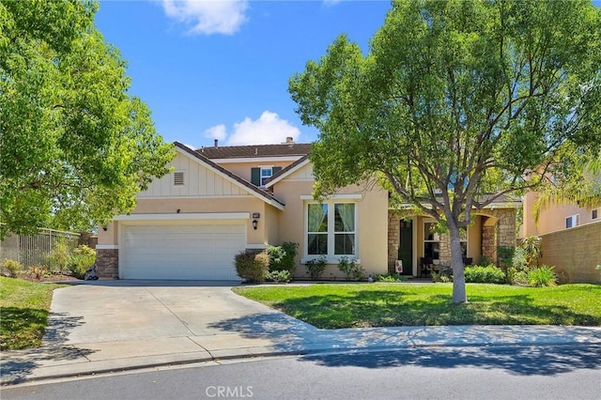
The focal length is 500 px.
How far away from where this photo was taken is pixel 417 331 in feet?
31.6

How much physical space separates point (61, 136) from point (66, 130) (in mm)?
301

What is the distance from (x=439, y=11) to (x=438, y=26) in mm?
350

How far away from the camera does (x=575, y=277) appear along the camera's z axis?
62.1ft

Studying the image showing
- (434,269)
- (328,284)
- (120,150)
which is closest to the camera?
(120,150)

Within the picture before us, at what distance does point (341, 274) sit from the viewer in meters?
20.8

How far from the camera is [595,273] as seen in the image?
16.9 metres

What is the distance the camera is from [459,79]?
35.1ft

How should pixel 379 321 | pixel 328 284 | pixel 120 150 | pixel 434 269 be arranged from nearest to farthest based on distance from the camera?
pixel 120 150 < pixel 379 321 < pixel 328 284 < pixel 434 269

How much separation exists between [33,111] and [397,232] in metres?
17.4

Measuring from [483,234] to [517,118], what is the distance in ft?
42.8

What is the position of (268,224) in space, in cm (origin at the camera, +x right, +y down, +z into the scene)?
(-130, 100, 2006)

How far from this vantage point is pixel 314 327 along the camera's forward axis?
10.2 metres

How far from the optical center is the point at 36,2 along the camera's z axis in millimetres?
7141

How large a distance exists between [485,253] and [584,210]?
15.1 feet

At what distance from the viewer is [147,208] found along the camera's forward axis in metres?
20.5

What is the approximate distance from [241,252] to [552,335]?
12.5m

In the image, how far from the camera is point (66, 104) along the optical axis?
7.70 meters

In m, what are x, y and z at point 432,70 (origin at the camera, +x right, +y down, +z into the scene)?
(2.88, -2.82, 10.89)

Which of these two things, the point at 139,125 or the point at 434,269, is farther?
the point at 434,269

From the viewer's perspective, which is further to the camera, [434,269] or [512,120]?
[434,269]

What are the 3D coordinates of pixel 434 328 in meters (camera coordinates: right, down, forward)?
(2.67, 2.56, 9.95)
